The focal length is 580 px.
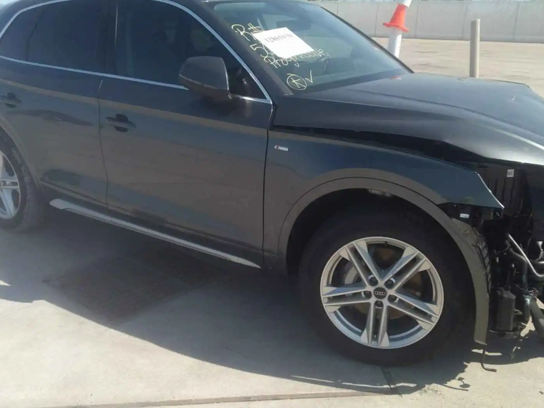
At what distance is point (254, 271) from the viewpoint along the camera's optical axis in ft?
13.4

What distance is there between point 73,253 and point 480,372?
304 cm

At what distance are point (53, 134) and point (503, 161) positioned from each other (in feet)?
9.84

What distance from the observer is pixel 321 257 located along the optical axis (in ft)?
9.62

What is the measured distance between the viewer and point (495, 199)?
8.01 ft

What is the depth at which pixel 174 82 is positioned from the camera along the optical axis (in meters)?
3.43

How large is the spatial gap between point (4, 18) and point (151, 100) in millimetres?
1975

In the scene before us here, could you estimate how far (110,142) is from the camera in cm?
371

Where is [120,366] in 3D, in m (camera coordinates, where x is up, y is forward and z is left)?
(-0.85, 3.07, 0.79)

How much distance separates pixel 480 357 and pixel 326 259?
1001 mm

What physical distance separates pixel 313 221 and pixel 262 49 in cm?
101

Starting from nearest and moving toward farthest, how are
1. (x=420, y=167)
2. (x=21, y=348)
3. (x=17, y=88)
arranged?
(x=420, y=167), (x=21, y=348), (x=17, y=88)

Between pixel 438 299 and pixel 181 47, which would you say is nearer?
pixel 438 299

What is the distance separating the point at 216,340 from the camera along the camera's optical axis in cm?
330

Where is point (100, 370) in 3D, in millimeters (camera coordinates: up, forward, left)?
(-863, 3040, 887)

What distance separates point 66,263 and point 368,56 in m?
2.62

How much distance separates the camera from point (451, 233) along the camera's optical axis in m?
2.57

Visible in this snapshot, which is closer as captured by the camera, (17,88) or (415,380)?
(415,380)

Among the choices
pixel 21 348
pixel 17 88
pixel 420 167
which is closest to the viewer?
pixel 420 167

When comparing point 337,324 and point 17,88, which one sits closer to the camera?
point 337,324

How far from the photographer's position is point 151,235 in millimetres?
3707

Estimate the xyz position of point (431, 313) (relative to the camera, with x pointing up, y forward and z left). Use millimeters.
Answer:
(-527, 2755, -765)

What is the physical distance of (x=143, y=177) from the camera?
3.60 metres
